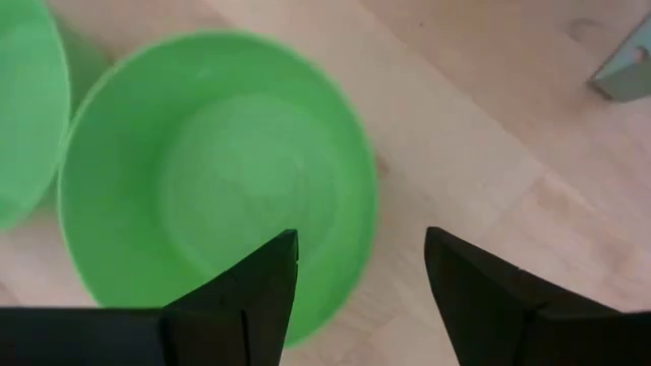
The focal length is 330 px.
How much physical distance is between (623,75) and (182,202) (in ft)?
0.638

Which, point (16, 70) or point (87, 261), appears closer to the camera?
point (87, 261)

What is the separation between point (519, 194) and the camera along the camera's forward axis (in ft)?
0.465

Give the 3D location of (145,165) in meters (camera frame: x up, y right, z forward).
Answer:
(0.008, -0.078, 0.141)

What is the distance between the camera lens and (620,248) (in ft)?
0.446

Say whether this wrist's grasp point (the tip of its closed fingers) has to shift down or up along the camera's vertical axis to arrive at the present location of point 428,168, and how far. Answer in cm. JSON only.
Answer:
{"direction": "up", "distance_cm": 2.6}

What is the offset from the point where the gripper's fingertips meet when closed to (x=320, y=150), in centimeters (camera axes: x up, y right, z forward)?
(3.3, -1.3, 2.9)

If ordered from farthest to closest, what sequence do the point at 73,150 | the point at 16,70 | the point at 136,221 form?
the point at 16,70, the point at 136,221, the point at 73,150

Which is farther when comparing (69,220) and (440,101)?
(440,101)

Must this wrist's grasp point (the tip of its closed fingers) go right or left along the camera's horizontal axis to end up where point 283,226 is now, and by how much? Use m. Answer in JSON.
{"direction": "left", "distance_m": 0.030}

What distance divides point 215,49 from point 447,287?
0.108 metres

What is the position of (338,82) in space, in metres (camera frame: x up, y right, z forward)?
(0.047, 0.005, 0.153)

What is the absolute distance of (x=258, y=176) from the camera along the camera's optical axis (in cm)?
14.5

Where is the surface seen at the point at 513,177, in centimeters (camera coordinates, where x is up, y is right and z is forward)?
(0.3, 8.0, 14.2)

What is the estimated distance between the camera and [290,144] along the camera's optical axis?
141mm

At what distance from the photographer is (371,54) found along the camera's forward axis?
15.0 cm

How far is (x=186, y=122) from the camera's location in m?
0.143

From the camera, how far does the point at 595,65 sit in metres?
0.137

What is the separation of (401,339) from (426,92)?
0.368ft

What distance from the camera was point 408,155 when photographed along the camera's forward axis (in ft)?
0.487

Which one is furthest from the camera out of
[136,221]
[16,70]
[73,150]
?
[16,70]

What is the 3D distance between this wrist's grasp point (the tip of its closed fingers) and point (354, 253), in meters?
0.021

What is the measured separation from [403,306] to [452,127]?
8.3cm

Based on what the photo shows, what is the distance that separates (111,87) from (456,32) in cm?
14.1

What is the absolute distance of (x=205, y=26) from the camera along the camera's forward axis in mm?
162

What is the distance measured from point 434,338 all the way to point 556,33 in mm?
142
